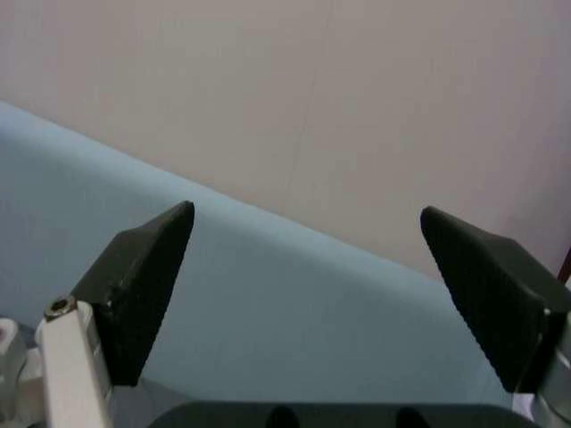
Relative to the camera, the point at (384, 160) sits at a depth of 735 millimeters.
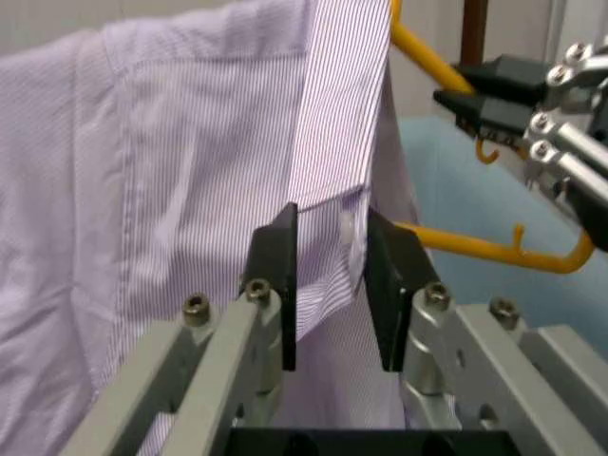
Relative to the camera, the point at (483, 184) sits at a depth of 619 millimeters.
